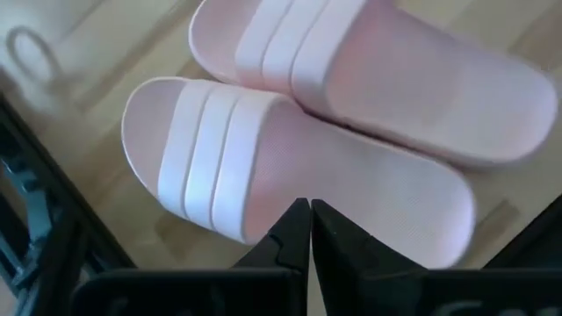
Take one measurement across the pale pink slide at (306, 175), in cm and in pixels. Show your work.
Physical span ≈ 24.7 cm
Edges: (123, 143), (473, 205)
Apparent span = sqrt((473 - 123)^2 + (205 - 143)^2) = 355 px
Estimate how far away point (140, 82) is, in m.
0.237
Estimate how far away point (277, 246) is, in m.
0.067
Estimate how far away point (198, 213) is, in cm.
17.9
